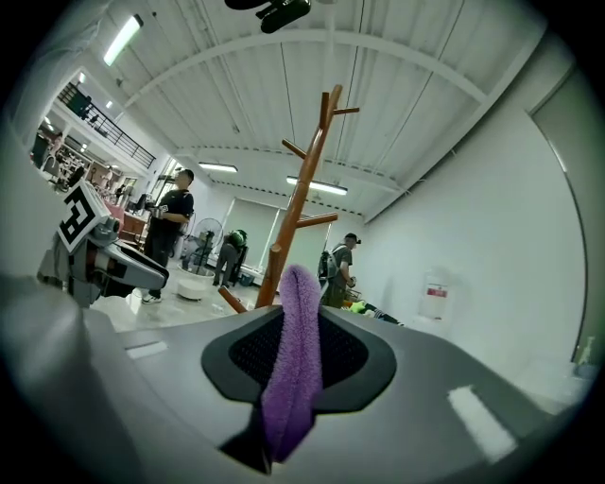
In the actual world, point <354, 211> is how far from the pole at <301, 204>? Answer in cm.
385.3 centimeters
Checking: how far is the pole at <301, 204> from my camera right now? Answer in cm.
29.2 centimeters
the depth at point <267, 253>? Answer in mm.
4098 millimeters
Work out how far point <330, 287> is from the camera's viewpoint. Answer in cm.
193.5 centimeters
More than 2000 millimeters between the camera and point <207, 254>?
yes
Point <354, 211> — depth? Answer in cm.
380.3 centimeters
